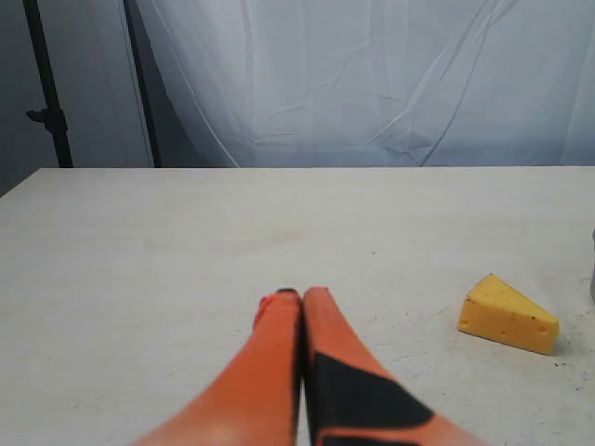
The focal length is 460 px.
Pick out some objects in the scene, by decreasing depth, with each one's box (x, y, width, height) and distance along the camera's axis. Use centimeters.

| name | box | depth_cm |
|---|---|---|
| black metal pole | [123, 0, 39, 168] | 77.2 |
| black metal pole | [23, 0, 50, 168] | 72.2 |
| translucent plastic sheet | [138, 0, 457, 166] | 68.1 |
| yellow cheese wedge | [458, 274, 102, 80] | 36.0 |

